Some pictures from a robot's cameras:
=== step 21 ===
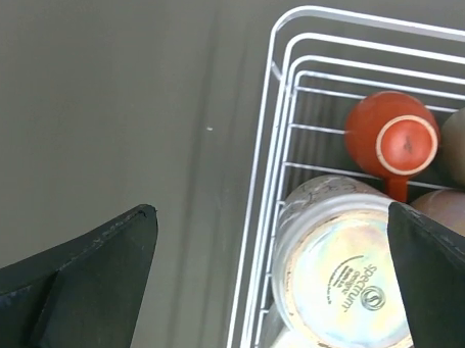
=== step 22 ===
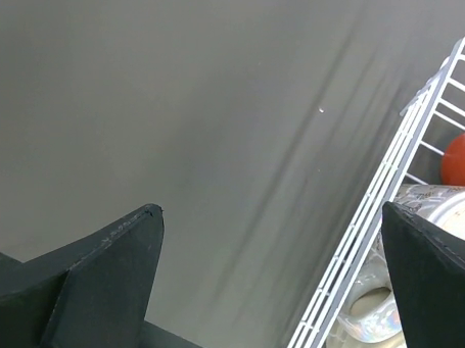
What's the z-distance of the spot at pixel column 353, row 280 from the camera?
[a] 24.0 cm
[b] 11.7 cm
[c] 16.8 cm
a

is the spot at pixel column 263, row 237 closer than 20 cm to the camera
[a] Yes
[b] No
b

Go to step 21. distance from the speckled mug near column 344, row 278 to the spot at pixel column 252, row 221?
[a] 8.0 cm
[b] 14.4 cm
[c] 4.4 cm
b

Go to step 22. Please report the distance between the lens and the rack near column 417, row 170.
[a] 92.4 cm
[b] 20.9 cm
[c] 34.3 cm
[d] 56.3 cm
c

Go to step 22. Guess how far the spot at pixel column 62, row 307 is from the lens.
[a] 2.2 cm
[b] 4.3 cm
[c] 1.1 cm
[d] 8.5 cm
d

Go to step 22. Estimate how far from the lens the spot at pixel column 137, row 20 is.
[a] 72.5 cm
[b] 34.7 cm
b

